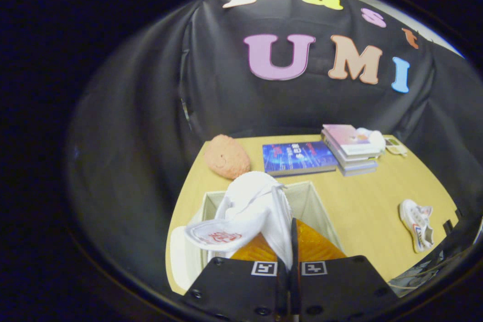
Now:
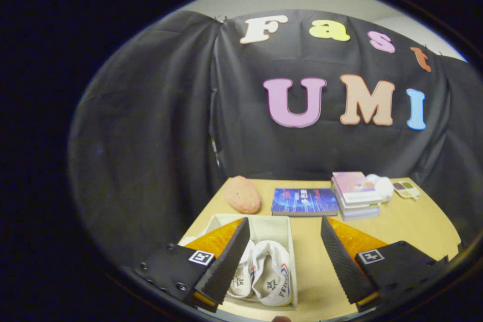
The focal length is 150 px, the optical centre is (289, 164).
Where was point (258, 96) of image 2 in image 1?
[237, 52]
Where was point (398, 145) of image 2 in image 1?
[382, 104]
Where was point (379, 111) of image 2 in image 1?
[366, 71]
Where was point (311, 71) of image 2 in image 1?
[299, 30]
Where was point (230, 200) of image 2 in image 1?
[213, 165]
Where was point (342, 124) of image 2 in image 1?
[329, 78]
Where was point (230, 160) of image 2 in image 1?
[204, 121]
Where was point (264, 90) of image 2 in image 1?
[245, 45]
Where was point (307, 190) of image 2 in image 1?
[299, 144]
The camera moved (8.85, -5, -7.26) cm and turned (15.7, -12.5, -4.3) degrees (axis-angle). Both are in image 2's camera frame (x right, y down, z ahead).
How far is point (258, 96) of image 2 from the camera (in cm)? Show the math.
Match in image 1: (237, 52)
Lens distortion: too large to triangulate
Estimated depth ≈ 72.6 cm
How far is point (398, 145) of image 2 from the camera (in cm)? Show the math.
Match in image 1: (382, 104)
Lens distortion: too large to triangulate
Estimated depth ≈ 76.0 cm
